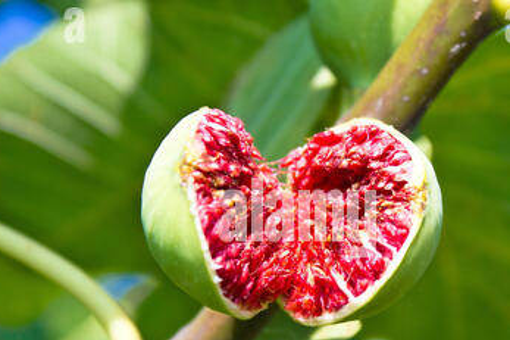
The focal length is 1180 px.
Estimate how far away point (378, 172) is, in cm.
25.7
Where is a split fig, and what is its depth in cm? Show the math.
Location: (291, 220)
Edges: (141, 211), (438, 228)
Apparent span = √((438 - 141)² + (228 - 211)²) = 297 px
Real span ≈ 6.3 cm
Depth = focal length · real span / apparent span = 1180 · 6.3 / 297 = 25.0 cm
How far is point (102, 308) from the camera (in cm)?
29.5
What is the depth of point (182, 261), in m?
0.231
